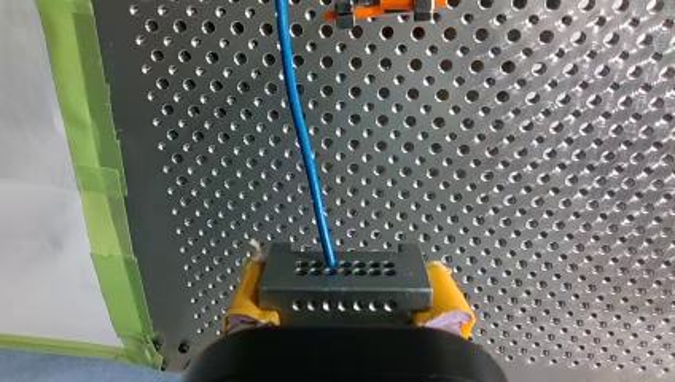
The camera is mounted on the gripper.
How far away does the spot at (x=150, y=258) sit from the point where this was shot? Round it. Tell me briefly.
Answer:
Looks like 44 cm.
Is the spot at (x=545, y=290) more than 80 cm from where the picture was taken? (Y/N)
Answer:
N
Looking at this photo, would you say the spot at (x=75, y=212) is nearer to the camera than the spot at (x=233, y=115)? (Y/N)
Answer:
N
